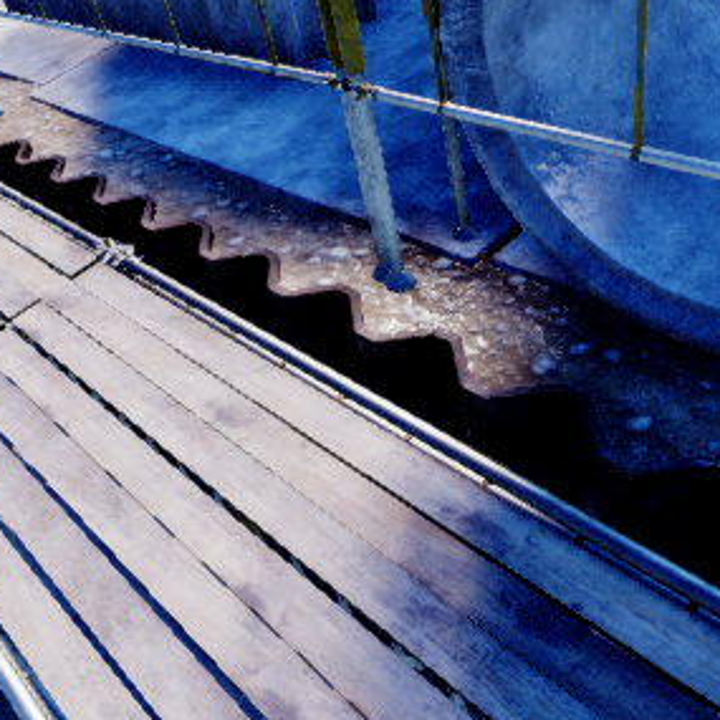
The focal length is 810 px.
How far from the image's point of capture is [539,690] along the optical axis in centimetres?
205

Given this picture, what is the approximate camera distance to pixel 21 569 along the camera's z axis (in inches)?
104

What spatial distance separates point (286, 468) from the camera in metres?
2.76

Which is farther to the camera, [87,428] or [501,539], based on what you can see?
[87,428]

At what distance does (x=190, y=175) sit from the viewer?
424 cm

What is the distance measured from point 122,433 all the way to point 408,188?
64.1 inches

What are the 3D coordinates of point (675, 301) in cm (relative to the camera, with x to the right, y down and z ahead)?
(96, -18, 261)

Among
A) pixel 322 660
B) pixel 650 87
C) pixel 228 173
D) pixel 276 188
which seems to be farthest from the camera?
pixel 228 173

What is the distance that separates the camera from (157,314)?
3.54 metres

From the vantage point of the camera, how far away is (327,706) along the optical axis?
2106 mm

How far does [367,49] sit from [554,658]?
3.77 metres

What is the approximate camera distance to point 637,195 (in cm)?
283

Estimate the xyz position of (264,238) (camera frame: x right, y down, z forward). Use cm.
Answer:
(-46, -56, 367)

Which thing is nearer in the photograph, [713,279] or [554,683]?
[554,683]

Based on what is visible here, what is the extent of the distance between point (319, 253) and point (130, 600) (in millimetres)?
1656

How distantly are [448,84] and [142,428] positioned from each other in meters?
1.67

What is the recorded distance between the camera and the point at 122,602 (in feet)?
8.05

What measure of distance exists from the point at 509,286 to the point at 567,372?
1.53 ft

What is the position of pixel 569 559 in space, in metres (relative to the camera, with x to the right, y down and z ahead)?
(0.56, 0.55, 2.29)

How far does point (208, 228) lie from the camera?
3.72m

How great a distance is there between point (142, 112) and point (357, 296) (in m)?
2.55

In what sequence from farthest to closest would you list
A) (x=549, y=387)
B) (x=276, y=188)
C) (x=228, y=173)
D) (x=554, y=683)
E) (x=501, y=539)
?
1. (x=228, y=173)
2. (x=276, y=188)
3. (x=549, y=387)
4. (x=501, y=539)
5. (x=554, y=683)
